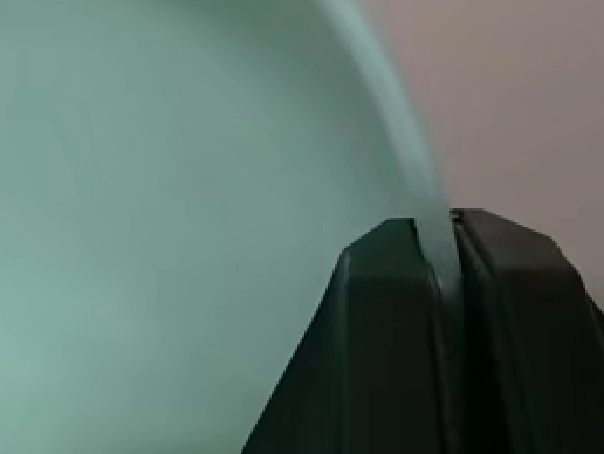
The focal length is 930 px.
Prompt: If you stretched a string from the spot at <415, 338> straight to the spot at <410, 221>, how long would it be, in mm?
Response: approx. 18 millimeters

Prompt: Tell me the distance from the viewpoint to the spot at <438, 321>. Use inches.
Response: approx. 2.9 inches

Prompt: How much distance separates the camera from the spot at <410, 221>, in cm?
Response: approx. 8.7 centimeters

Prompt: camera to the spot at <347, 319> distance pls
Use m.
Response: approx. 0.073 meters

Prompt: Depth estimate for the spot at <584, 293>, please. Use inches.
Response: approx. 2.9 inches

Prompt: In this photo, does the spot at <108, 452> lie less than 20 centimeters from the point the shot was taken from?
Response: yes

